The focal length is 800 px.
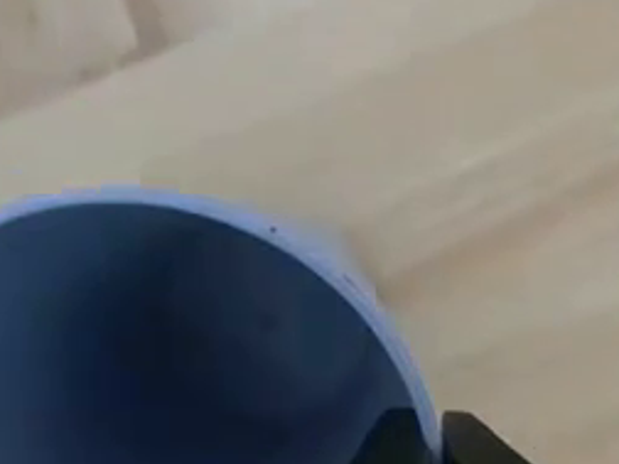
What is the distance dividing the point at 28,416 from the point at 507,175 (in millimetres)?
152

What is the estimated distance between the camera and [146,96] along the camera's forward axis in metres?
0.258

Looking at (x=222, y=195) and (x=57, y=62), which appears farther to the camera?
(x=57, y=62)

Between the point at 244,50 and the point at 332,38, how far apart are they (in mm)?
28

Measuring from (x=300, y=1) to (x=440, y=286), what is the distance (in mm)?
96

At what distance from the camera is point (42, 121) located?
0.265m

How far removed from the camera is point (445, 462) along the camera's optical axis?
0.087m

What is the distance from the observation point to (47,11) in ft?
1.407

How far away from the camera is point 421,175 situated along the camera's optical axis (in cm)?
24.0

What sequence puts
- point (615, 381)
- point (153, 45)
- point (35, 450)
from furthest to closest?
point (153, 45) > point (615, 381) > point (35, 450)

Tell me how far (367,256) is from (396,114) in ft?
0.143

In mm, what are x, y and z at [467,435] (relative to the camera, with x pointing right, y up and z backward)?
(19, -25, -94)

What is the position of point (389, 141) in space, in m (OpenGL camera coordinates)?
(0.024, 0.027, -0.242)

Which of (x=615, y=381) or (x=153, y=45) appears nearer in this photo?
(x=615, y=381)

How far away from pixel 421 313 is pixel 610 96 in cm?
8.4

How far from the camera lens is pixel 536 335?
23.1 centimetres

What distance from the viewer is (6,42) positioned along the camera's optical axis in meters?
0.432

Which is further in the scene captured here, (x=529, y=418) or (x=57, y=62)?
(x=57, y=62)

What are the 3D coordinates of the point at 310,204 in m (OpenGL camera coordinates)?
(0.001, 0.008, -0.246)

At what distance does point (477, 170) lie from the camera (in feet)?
0.777

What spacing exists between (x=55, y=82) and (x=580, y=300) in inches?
11.87

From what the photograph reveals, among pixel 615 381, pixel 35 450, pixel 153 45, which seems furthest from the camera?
pixel 153 45

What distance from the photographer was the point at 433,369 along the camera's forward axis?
0.236 metres
